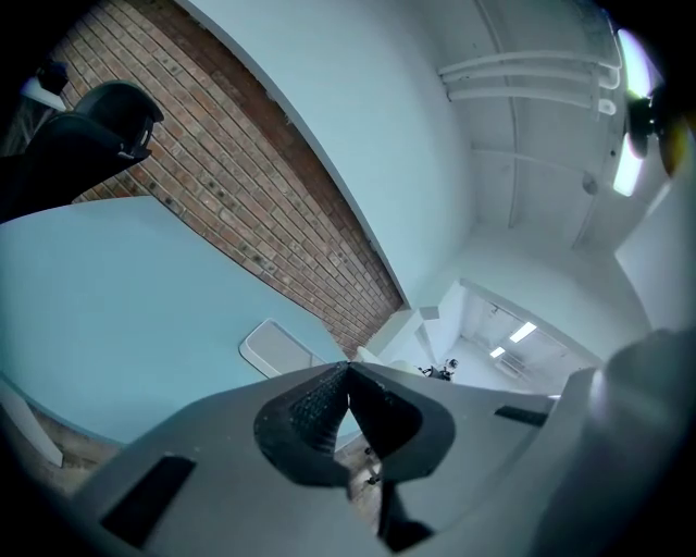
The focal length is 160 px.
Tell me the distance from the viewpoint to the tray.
Around 0.43 m

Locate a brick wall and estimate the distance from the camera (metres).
(239, 184), 0.63 m

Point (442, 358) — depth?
Around 5.39 m

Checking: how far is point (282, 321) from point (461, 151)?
Around 2.15 m

